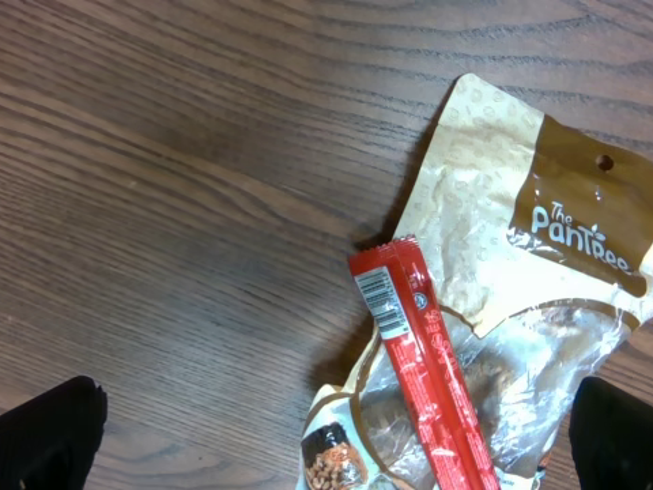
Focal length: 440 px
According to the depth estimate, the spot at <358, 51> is 194mm from the camera.
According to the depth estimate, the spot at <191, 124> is 204mm from the camera.
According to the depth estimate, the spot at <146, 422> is 251mm from the camera.
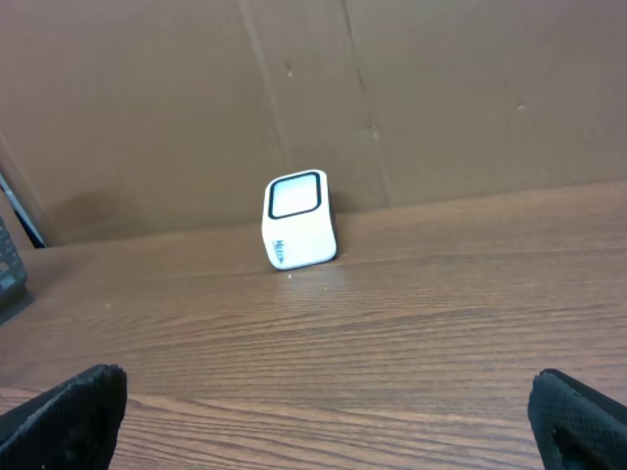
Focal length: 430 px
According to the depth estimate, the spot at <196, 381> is 404mm from the camera.
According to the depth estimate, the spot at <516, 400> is 290mm from the camera.
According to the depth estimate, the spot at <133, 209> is 845mm from the camera.
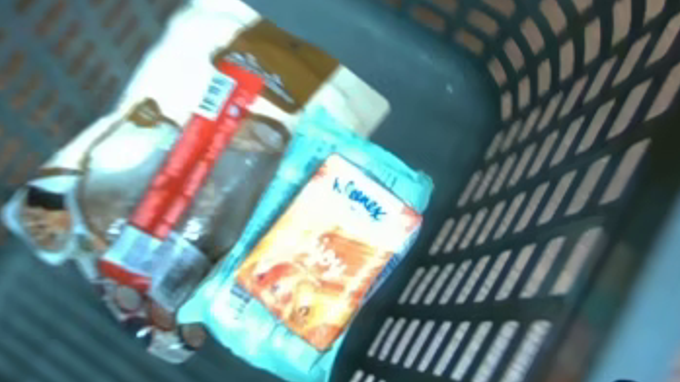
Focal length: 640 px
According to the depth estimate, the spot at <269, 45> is 429mm from the camera.
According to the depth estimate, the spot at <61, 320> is 384mm from the camera.
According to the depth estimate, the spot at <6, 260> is 380mm from the camera.
